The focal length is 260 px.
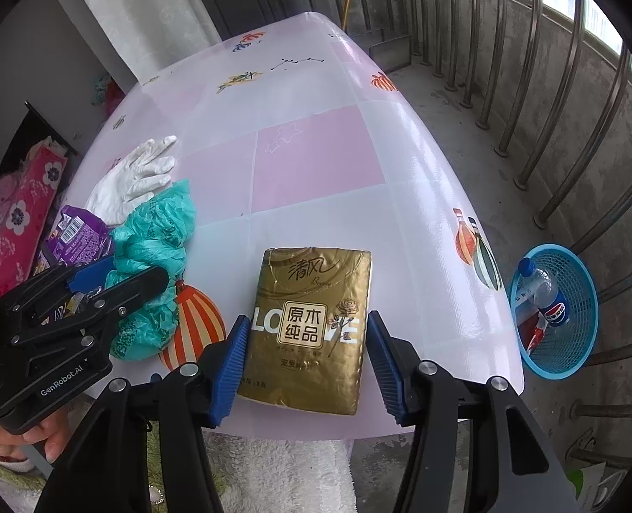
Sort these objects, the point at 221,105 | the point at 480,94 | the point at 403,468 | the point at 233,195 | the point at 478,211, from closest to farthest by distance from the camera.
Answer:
the point at 233,195 < the point at 221,105 < the point at 403,468 < the point at 478,211 < the point at 480,94

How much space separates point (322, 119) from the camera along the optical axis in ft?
0.654

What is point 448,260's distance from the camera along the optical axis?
0.423 feet

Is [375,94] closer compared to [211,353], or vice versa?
[211,353]

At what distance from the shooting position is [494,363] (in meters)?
0.101

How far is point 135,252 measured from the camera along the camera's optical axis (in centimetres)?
12.5

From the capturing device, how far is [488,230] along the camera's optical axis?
1.973ft

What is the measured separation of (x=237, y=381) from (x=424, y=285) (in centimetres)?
10.1

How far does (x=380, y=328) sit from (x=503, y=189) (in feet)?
2.692

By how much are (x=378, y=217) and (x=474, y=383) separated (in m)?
0.106

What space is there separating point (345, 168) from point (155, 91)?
1.699 ft

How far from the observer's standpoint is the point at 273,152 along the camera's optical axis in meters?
0.194

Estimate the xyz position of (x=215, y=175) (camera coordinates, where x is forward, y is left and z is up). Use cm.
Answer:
(20.0, 8.5, 6.9)

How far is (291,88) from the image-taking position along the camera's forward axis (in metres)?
0.236

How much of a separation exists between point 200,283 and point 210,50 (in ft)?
2.019

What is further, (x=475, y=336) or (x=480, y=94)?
(x=480, y=94)

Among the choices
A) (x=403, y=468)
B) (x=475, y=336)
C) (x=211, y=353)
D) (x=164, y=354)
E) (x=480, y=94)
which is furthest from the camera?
(x=480, y=94)

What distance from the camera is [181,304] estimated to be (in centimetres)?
15.6

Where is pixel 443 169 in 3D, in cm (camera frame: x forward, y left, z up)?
(16.0, -9.2, 6.2)

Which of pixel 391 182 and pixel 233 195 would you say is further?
pixel 233 195

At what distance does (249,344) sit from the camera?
10.3 cm

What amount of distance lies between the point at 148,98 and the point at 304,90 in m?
0.402

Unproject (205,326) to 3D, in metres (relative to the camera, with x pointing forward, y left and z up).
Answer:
(0.145, 0.068, -0.044)
